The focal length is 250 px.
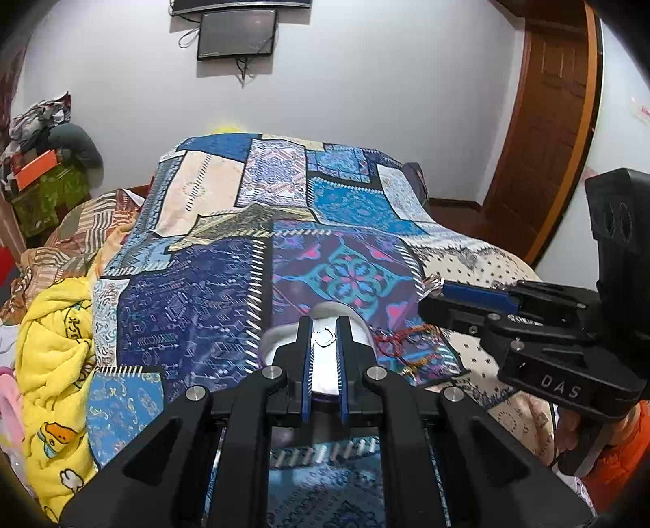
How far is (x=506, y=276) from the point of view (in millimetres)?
312

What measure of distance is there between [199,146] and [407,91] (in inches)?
53.10

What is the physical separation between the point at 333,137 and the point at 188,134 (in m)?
0.87

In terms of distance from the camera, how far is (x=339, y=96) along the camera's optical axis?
1222 millimetres

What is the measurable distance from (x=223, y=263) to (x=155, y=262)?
12.1cm

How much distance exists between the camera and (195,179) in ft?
1.70

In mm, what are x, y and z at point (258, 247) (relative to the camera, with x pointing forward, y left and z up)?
(317, 88, 18)

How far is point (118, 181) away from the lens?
43.80 inches

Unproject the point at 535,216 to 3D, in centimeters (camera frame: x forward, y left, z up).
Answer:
(137.4, -158.6, 34.1)

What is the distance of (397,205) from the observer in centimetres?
66.8

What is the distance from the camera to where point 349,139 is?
142.7 centimetres

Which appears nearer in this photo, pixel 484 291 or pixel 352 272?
pixel 484 291

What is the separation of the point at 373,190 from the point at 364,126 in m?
0.95

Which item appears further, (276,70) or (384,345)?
(276,70)

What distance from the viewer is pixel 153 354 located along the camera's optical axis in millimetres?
207

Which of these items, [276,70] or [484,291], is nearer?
[484,291]

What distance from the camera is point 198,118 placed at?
3.584 ft

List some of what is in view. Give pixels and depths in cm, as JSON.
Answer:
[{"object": "bedspread", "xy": [195, 301], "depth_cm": 23.6}]
